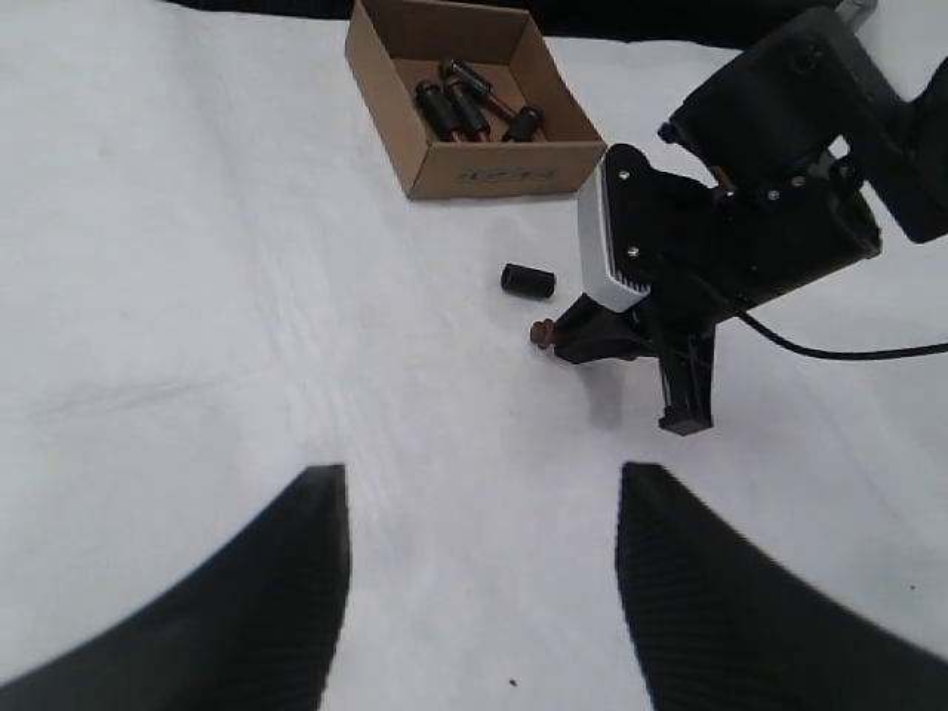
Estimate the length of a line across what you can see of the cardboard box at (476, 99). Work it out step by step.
Actual size ~ 15.8 cm
Opposite edges: (365, 99), (573, 99)
Size in the image = 573 - 365 = 208 px
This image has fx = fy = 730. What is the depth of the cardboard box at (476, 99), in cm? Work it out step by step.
Depth = focal length * actual size / size in the image = 730 * 15.8 / 208 = 55.5 cm
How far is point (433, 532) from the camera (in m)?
0.380
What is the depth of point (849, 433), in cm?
53.5
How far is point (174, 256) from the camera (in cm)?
41.0
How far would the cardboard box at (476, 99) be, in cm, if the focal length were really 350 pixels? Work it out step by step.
Depth = focal length * actual size / size in the image = 350 * 15.8 / 208 = 26.6 cm
